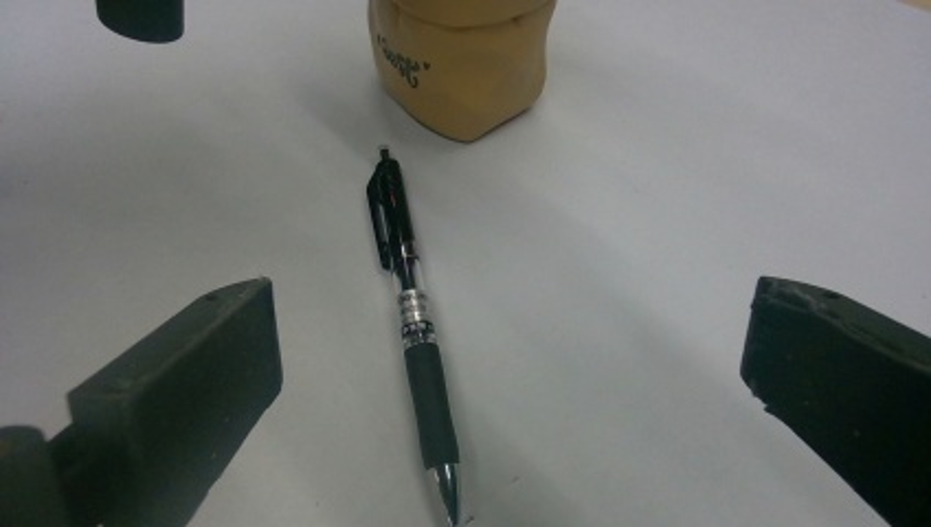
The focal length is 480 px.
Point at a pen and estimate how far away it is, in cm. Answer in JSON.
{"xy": [385, 185], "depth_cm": 19.6}
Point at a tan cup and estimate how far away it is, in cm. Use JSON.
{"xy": [460, 49], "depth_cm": 17.9}
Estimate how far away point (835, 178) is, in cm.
20.7
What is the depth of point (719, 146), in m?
0.22
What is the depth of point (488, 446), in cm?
14.8
